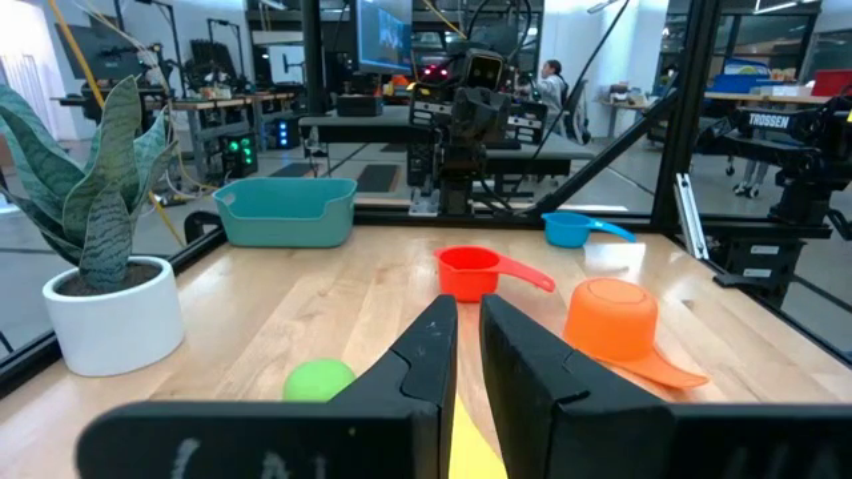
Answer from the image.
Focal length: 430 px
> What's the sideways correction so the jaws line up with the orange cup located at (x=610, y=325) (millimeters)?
Should be 145 mm to the right.
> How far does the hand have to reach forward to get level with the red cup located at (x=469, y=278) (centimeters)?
The red cup located at (x=469, y=278) is 34.8 cm ahead.
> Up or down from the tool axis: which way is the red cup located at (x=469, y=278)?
For pointing at the red cup located at (x=469, y=278), the required vertical shift in the gripper frame is down.
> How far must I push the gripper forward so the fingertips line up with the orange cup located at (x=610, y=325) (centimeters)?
Approximately 22.9 cm.
